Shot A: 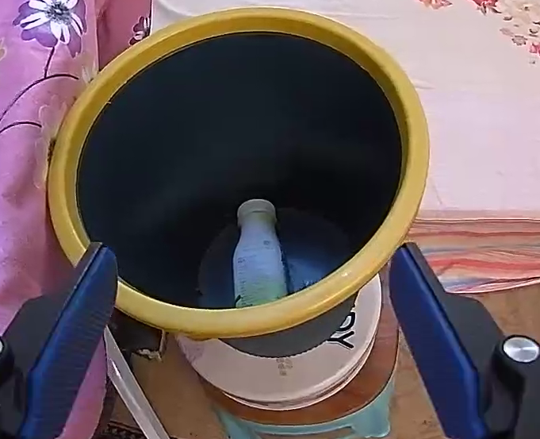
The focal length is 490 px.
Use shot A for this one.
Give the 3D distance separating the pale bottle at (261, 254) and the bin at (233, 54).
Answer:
17.8 cm
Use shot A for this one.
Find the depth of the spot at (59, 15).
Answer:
30.1 cm
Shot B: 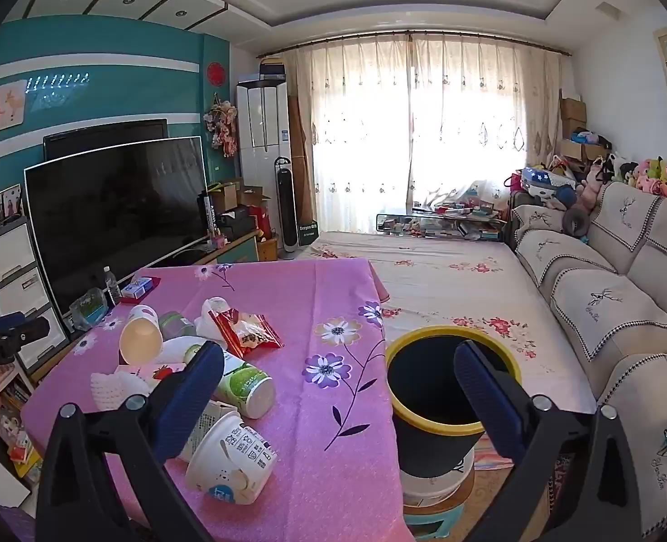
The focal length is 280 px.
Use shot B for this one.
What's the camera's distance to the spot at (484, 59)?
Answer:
184.8 cm
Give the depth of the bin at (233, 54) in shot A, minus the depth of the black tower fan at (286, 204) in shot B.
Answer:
-221.0 cm
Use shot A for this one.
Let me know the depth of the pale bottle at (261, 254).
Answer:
43.7 cm
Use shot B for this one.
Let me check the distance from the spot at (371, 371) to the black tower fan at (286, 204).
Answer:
239.4 cm
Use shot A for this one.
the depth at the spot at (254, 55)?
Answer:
35.1 cm
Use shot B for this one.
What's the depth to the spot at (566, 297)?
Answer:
100.2 cm
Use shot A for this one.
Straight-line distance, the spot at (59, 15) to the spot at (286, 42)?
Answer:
16.7 cm
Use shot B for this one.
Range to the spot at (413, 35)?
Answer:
197.4 cm
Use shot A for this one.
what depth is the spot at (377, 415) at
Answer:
61.0 cm
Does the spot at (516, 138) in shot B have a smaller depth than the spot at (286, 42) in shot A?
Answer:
no
